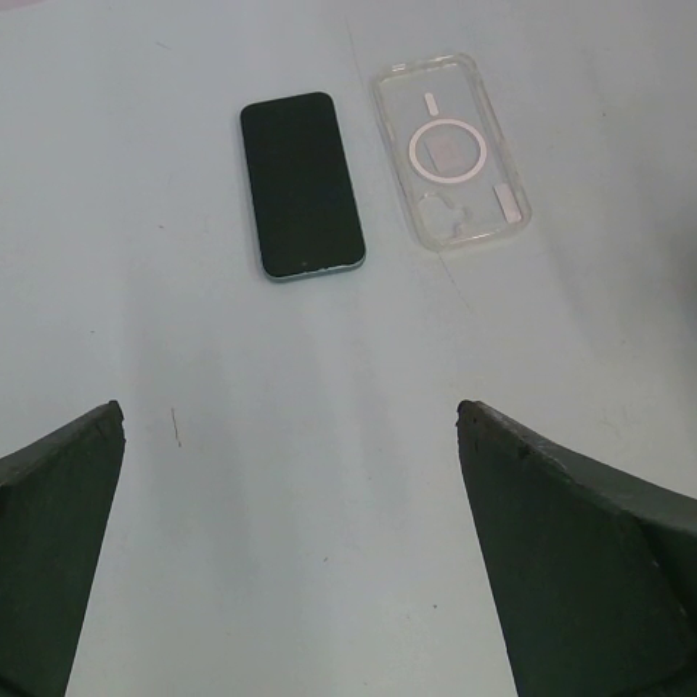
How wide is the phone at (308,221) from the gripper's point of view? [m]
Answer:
0.069 m
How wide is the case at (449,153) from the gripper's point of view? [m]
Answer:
0.079 m
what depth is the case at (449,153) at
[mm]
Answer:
403 mm
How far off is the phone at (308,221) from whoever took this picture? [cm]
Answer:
38.9 cm
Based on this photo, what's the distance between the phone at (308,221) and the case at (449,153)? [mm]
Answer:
114 mm
